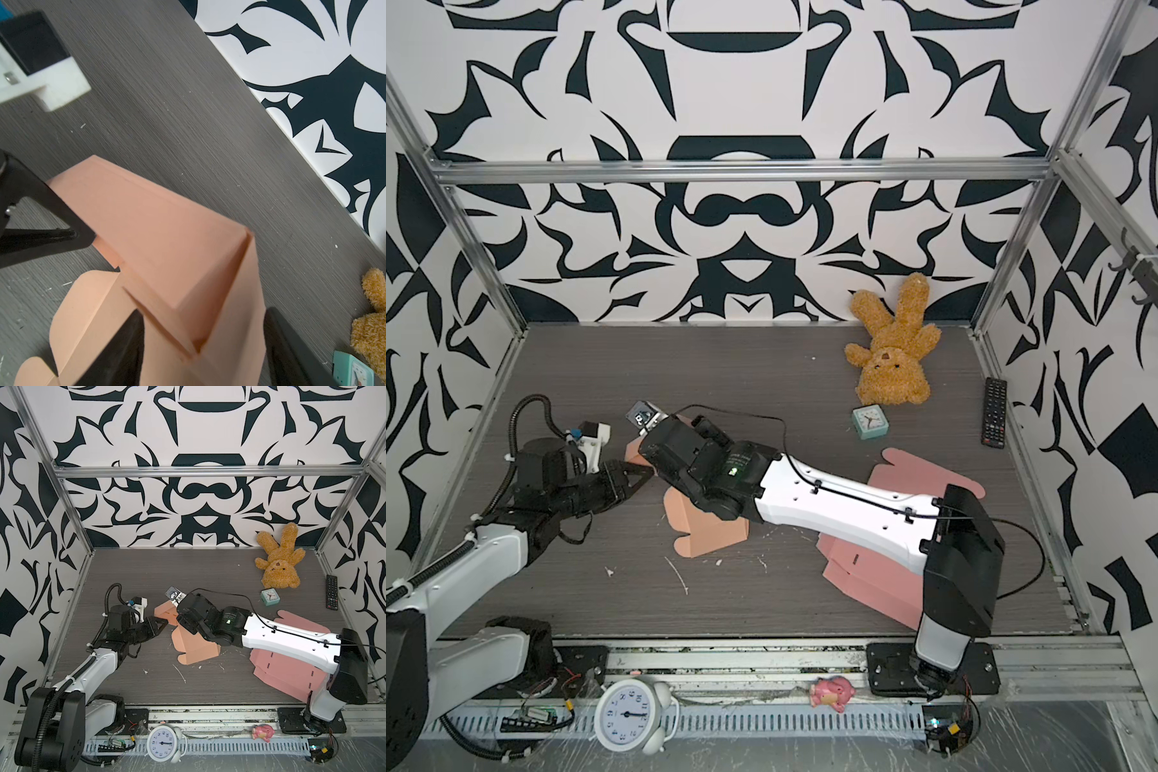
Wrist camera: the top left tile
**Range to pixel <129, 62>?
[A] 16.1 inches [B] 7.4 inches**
[A]

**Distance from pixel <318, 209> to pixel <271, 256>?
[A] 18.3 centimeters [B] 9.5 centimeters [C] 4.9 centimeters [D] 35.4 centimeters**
[A]

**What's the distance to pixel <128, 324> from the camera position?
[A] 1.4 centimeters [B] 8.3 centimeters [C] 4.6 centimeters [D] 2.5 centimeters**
[B]

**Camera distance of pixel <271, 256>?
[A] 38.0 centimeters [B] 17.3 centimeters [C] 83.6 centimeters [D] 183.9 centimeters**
[A]

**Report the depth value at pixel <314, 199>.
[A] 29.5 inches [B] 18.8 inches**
[B]

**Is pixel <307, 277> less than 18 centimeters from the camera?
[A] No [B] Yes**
[A]

